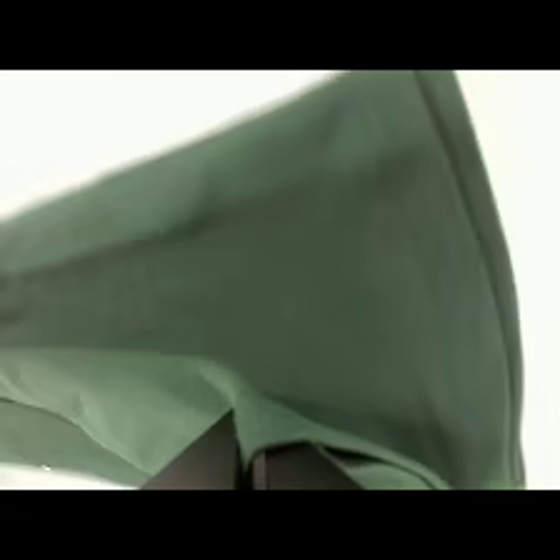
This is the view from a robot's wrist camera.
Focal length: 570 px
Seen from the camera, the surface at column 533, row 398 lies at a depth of 20.1 cm.
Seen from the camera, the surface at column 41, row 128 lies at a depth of 31.5 cm.
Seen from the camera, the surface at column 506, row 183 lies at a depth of 18.6 cm.
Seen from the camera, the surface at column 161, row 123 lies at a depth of 26.3 cm.
